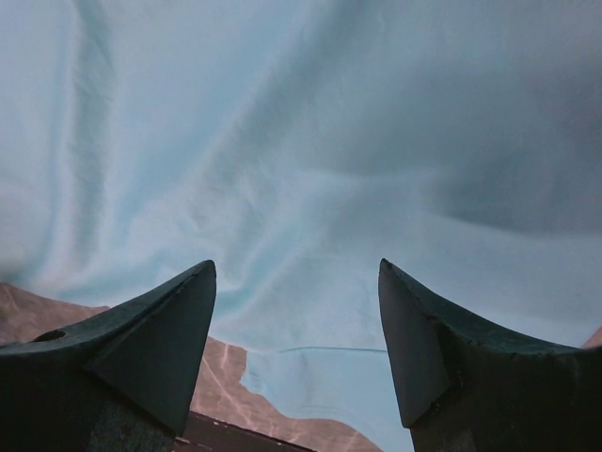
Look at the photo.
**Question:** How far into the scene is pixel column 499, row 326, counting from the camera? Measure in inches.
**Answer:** Pixel column 499, row 326 sits about 3.3 in away.

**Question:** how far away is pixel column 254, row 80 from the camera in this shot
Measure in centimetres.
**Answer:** That's 16.4 cm.

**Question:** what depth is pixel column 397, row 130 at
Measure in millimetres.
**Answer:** I'd say 154 mm.

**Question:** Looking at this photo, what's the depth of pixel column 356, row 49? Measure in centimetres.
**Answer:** It's about 14.2 cm away.

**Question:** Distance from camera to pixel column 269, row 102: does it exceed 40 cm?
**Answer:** no

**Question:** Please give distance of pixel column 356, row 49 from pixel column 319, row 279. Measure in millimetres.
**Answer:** Estimated: 127 mm.

